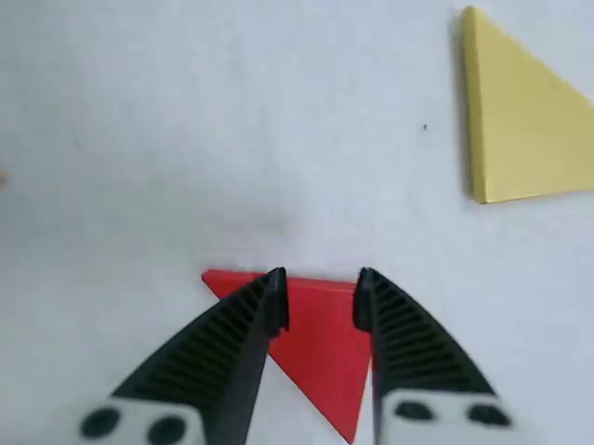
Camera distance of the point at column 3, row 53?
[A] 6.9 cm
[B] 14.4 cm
B
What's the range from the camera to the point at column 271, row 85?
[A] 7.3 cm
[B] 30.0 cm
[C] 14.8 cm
C
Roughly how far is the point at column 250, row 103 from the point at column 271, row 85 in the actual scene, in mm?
10 mm
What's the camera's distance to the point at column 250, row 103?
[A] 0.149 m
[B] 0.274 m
A
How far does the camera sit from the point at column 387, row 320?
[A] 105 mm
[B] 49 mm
A
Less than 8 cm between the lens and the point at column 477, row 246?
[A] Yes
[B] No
B
